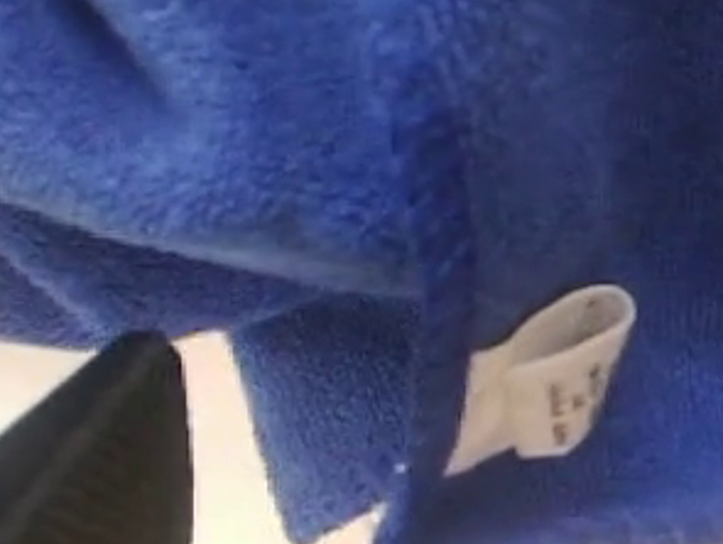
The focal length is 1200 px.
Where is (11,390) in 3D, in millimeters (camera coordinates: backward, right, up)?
(-194, -52, -17)

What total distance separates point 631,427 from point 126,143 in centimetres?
6.3

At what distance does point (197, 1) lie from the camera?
10.8 cm

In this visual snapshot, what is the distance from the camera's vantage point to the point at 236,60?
0.107m

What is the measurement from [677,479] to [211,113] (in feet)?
0.226

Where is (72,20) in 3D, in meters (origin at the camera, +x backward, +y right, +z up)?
(-0.115, -0.027, 0.024)

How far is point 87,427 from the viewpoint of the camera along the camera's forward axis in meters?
0.100

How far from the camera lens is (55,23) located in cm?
11.5

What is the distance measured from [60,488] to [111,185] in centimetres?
2.8

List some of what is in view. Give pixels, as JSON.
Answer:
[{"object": "small white tag", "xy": [542, 383]}]

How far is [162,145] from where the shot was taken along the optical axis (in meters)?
0.108

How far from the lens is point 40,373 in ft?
0.630

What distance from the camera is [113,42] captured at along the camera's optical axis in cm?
11.3

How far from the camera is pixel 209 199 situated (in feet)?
0.347
